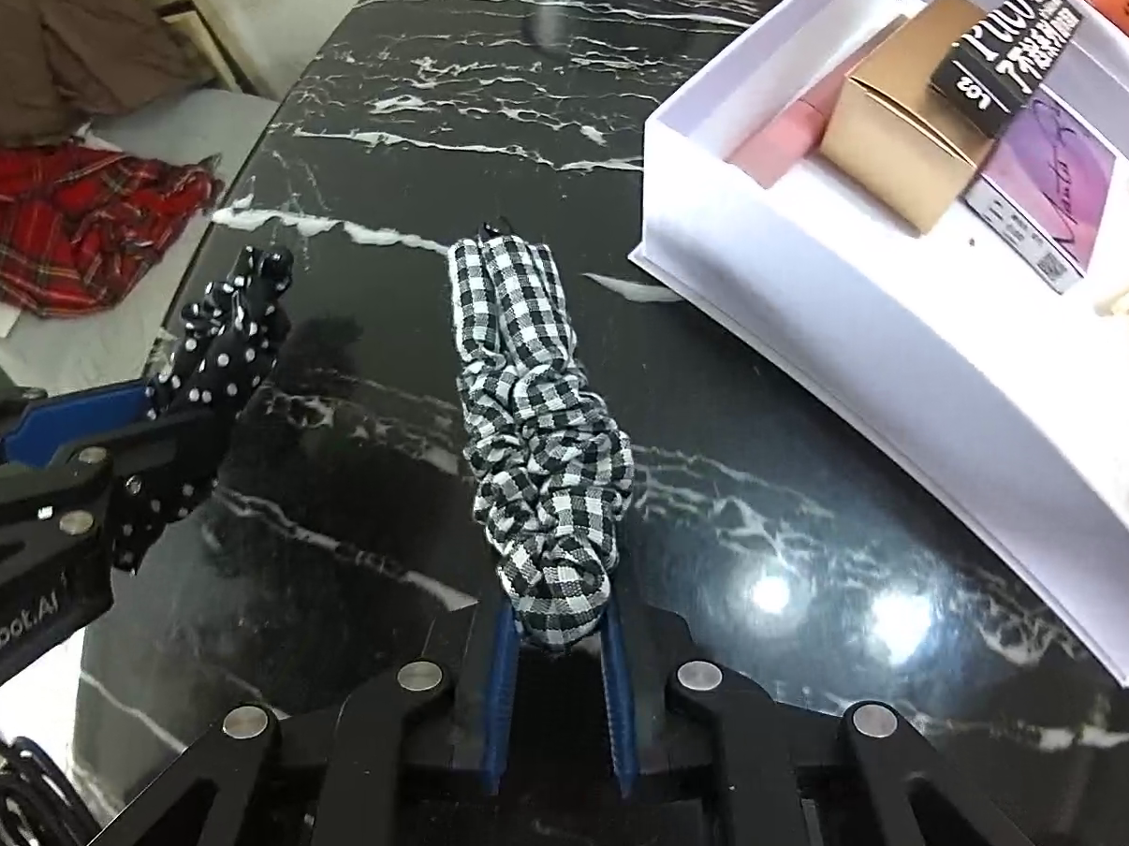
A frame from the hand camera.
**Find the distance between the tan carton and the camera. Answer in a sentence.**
The tan carton sits 12.7 cm from the camera.

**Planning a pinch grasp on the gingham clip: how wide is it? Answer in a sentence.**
From the image, the width of the gingham clip is estimated at 3.2 cm.

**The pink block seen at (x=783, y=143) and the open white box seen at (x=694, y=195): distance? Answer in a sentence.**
The estimated distance from the open white box to the pink block is 6.4 cm.

